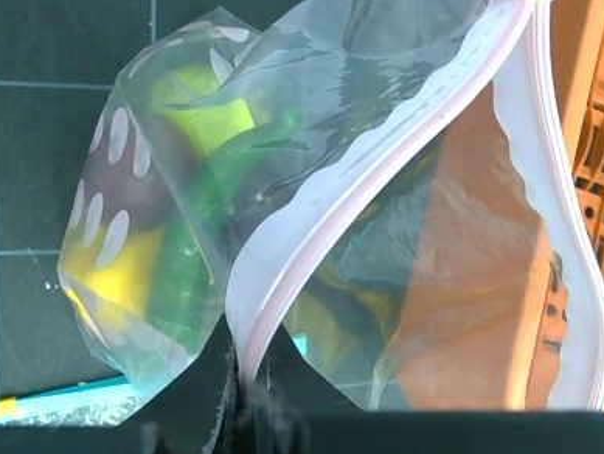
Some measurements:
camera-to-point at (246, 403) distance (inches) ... 4
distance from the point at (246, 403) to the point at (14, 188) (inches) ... 13
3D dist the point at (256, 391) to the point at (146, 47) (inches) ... 14
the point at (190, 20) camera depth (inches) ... 16
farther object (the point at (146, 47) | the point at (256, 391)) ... point at (146, 47)
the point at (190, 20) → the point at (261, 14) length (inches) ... 2
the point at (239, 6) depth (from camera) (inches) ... 16
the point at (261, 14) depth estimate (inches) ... 16
